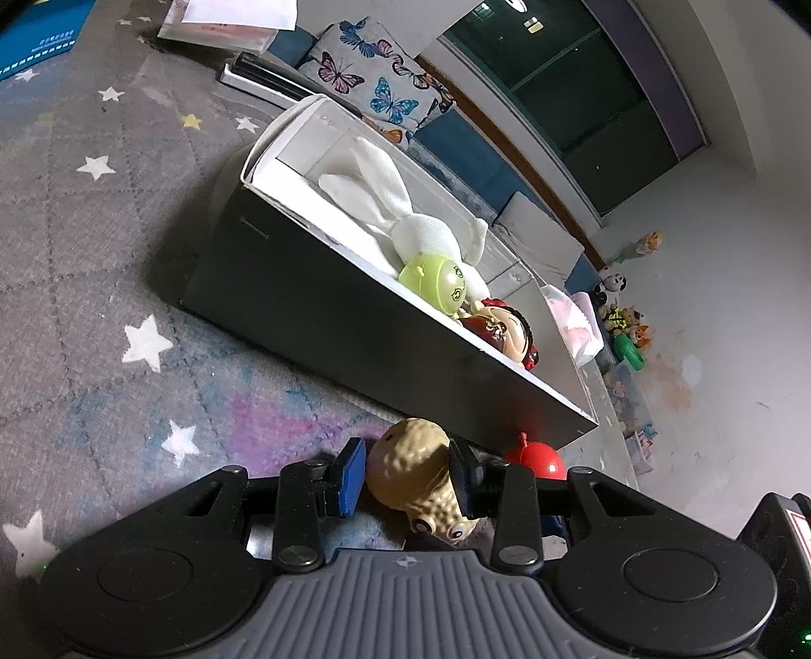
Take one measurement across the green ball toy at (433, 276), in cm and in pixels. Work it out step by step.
True span: about 4.5 cm
Endpoints: (410, 260), (464, 298)
Span in pixels = sqrt((464 - 410)^2 + (298 - 260)^2) = 66 px
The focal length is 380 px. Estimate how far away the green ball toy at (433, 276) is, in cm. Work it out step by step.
Distance = focal length * true span / span in pixels = 380 * 4.5 / 66 = 25.9 cm
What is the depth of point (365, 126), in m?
0.249
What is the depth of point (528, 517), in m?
0.073
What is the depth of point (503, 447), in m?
0.261
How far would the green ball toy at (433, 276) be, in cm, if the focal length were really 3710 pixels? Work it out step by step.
Distance = focal length * true span / span in pixels = 3710 * 4.5 / 66 = 253.0 cm
